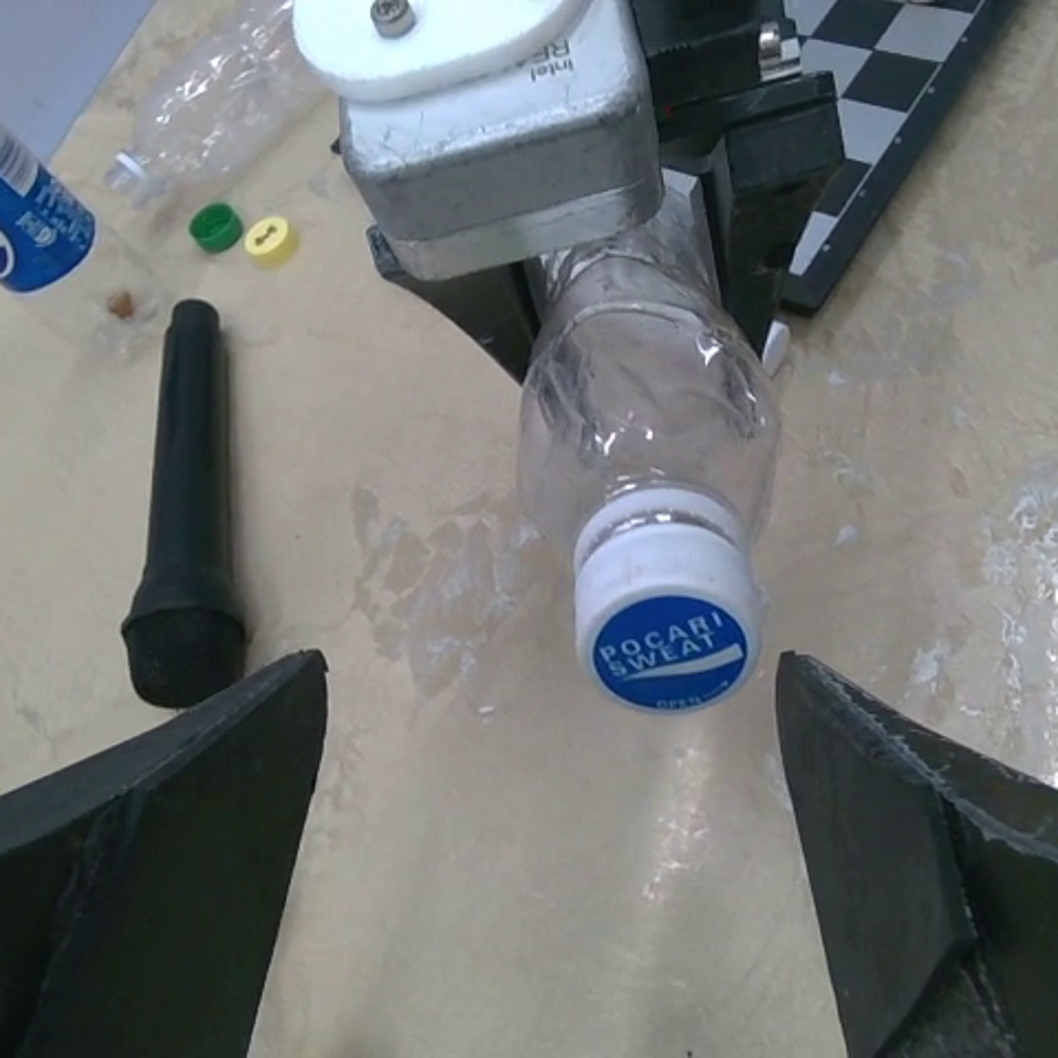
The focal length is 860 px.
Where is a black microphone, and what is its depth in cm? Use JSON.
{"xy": [181, 629], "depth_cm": 35.6}
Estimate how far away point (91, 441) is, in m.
0.480
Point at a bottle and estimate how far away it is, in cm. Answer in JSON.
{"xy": [649, 446], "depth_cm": 15.4}
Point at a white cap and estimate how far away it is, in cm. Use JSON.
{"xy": [666, 607], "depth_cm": 13.0}
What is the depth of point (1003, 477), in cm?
34.0
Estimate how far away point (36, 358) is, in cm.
52.6
